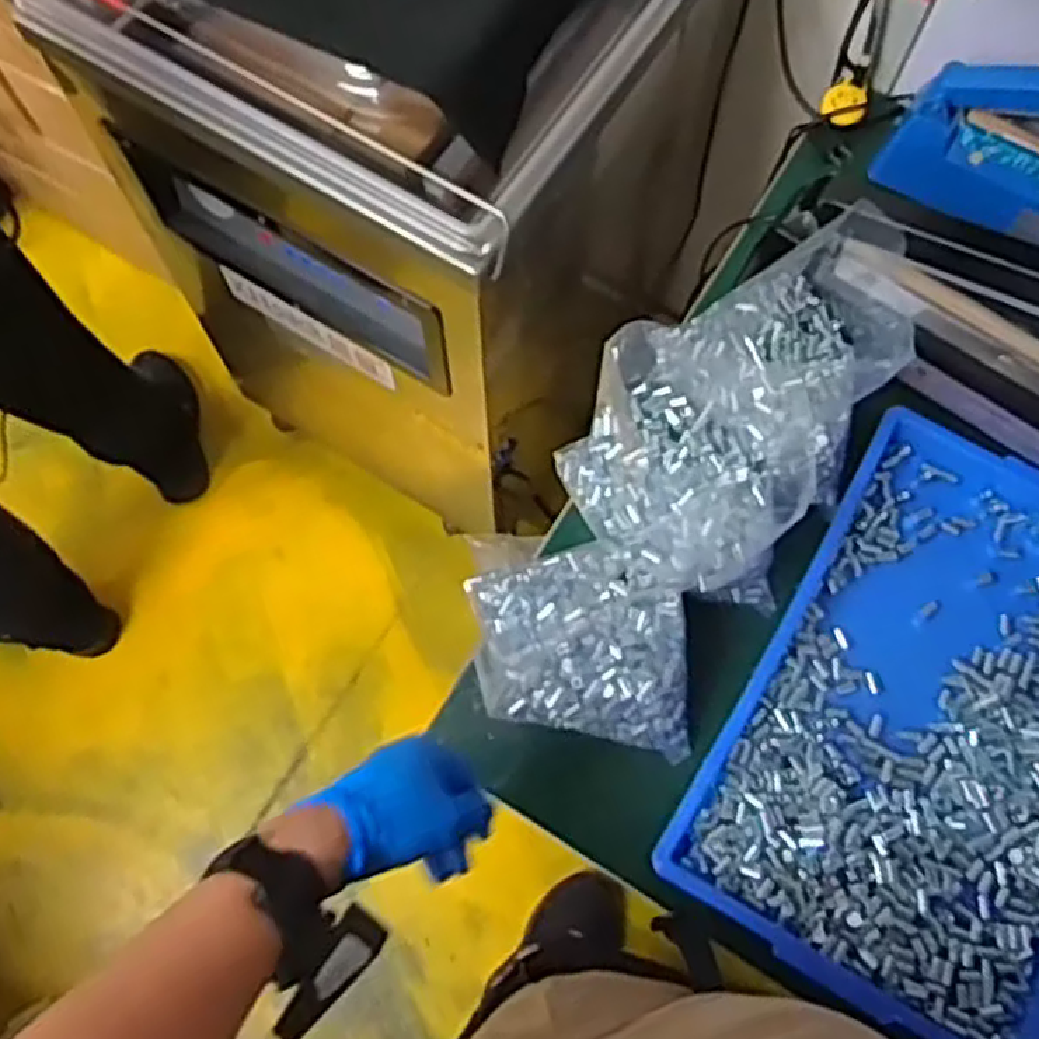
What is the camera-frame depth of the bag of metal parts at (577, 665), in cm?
76.8
